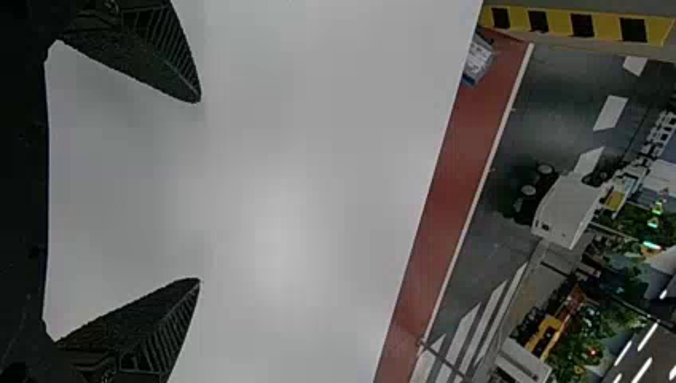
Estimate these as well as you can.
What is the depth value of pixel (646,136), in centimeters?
The camera is 944 cm from pixel (646,136).

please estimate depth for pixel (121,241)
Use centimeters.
I'd say 21 cm.

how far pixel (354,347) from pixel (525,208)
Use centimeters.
I get 395 cm.

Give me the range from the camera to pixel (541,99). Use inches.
124 in, roughly.

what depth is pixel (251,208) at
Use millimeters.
Close to 264 mm.

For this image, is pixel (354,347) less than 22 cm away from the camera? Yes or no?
No

